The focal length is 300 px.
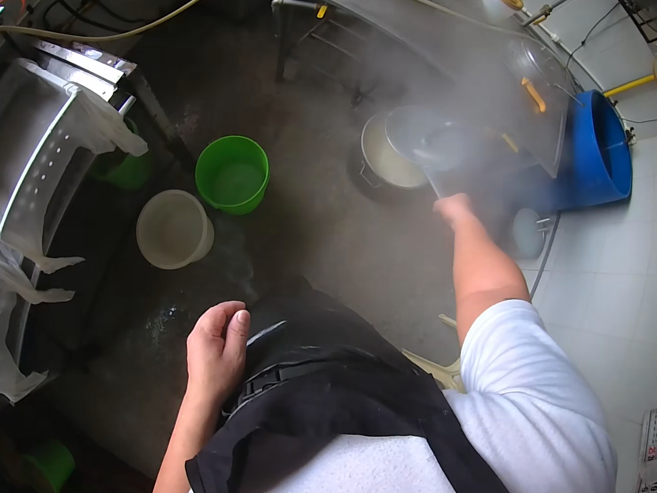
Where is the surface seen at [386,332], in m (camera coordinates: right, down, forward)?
(0.285, 0.422, 1.416)

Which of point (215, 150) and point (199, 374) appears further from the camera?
point (215, 150)

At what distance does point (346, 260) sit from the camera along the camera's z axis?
139.7 cm

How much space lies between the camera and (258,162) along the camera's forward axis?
43.18 inches

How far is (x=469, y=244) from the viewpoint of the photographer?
0.457 metres

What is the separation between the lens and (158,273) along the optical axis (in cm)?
122.0

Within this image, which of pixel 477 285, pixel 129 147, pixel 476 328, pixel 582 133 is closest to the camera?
pixel 476 328

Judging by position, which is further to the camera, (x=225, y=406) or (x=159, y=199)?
(x=159, y=199)

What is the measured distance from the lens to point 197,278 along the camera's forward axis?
1.262 metres

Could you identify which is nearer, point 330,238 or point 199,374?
point 199,374

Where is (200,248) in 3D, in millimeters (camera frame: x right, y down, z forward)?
(-475, 2, 1048)

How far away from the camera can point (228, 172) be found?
1091mm

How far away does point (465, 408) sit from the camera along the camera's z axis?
0.613 feet

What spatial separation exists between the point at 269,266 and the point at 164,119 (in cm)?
77.0

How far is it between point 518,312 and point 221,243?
1.253m

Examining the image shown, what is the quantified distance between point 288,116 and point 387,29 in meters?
0.769

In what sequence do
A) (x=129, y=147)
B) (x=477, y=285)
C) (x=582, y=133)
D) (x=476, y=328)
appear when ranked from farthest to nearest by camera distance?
(x=582, y=133), (x=129, y=147), (x=477, y=285), (x=476, y=328)

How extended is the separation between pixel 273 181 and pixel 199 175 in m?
0.420

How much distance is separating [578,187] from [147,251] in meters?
1.795

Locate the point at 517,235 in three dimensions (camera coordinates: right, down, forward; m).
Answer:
(0.972, -0.073, 1.330)

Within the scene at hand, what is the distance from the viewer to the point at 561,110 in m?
0.833

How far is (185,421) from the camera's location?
11.81 inches

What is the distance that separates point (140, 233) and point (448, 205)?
104.2 centimetres
